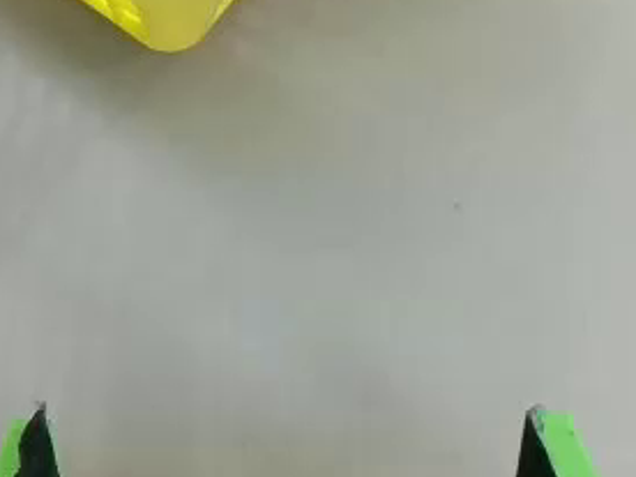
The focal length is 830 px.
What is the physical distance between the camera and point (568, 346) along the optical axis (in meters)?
0.268

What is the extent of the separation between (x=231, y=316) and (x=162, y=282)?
23 mm

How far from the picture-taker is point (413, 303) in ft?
0.854

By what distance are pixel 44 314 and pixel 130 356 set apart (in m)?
0.028

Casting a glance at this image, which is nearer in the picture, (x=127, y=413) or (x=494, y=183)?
(x=127, y=413)

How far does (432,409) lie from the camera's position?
25.8cm

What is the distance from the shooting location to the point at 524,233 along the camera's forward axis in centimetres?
27.0

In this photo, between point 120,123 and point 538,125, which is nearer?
point 120,123

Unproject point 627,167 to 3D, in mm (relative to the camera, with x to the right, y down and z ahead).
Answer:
(109, -24, 280)

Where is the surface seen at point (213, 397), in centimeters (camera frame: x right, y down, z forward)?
(-3.1, 4.8, 24.6)

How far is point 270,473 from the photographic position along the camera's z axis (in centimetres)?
24.6

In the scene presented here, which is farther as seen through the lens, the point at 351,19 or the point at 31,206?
the point at 351,19

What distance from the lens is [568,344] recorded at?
0.268 m

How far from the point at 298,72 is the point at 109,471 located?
0.449ft

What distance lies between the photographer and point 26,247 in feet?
0.790

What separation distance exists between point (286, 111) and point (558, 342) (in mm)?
117

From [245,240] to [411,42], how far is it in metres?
0.086

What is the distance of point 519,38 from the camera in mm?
278

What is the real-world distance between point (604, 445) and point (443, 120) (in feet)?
0.403

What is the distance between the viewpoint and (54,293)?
0.790 ft

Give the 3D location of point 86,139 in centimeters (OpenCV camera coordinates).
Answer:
(-7.1, -3.0, 24.8)
